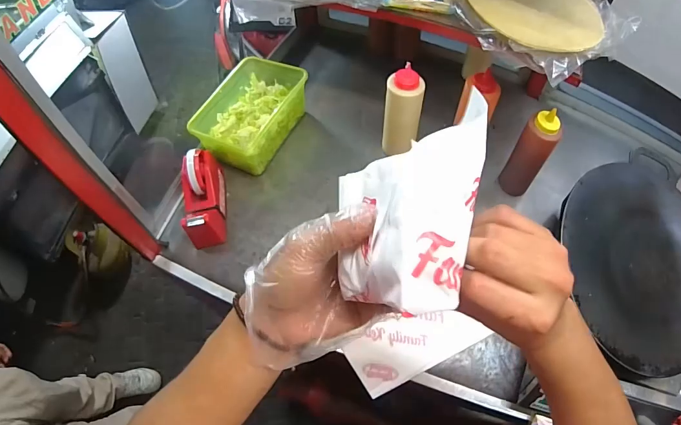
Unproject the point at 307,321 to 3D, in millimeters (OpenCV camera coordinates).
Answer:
(-24, 78, 277)

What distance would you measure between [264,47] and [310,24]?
36.4cm

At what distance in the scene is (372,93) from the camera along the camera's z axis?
0.819 m

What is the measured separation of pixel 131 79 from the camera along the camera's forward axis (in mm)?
1652

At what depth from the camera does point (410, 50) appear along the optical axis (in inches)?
32.94

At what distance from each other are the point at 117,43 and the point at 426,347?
1.759 m

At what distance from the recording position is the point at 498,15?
0.448 m

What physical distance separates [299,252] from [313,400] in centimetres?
87.7

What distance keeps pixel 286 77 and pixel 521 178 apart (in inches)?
19.08

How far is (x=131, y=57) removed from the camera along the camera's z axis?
159.4cm

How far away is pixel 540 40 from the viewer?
1.404ft

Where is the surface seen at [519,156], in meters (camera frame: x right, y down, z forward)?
(0.291, -0.097, 0.601)

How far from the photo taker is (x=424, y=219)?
198mm

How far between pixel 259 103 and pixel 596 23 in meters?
0.615

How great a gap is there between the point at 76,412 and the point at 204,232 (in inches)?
43.20

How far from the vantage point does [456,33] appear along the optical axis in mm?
515

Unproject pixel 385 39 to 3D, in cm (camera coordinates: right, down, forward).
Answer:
(9.5, -39.1, 83.0)

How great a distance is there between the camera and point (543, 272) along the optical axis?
0.671ft
